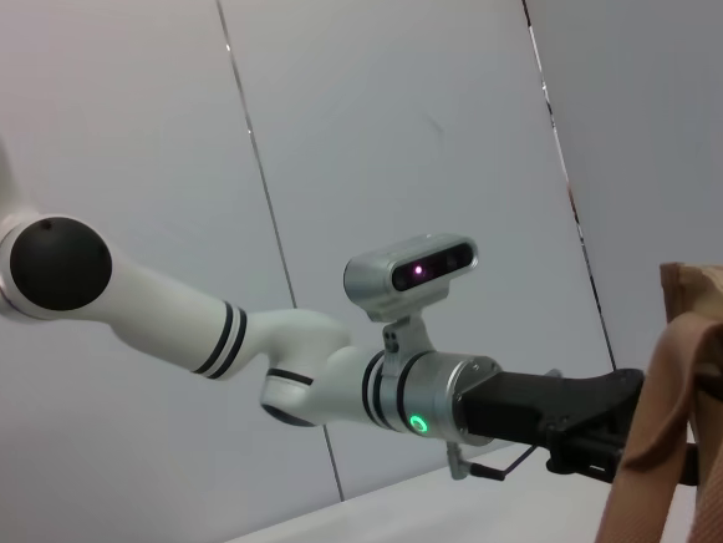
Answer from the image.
- Let me know the depth of the point at (47, 76). (Unit: millimetres)
- Its depth is about 884 millimeters.
- Assess if the point at (52, 521) is at a larger distance from the camera than the point at (448, 199). Yes or no?
- no
- How far is the point at (209, 116) to the point at (52, 521) in millimetres?
- 498 millimeters
- distance camera the point at (368, 467)
(Unit: millimetres)
- Approximately 952 millimeters.
- Camera distance of the point at (228, 138) in millimetres?
- 931 millimeters, roughly.
- What is the distance between the camera and the point at (587, 153) in millimetres?
- Maybe 985 millimeters.
- I want to know how far the point at (209, 116) is from the camera. (Unit: millimetres)
- Close to 927 millimeters.
